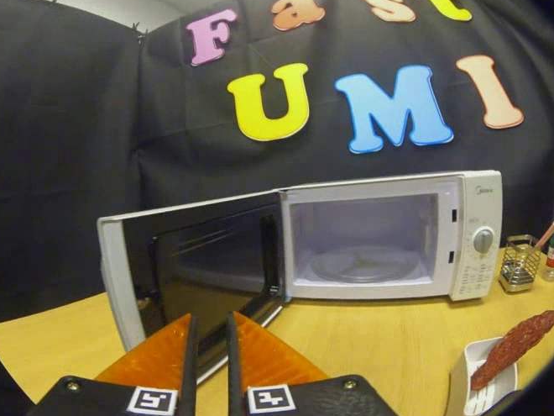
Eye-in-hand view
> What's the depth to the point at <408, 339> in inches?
Maybe 12.2 inches.
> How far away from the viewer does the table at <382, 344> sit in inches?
It's 12.3 inches away.
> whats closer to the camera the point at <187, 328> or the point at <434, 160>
It's the point at <187, 328>.
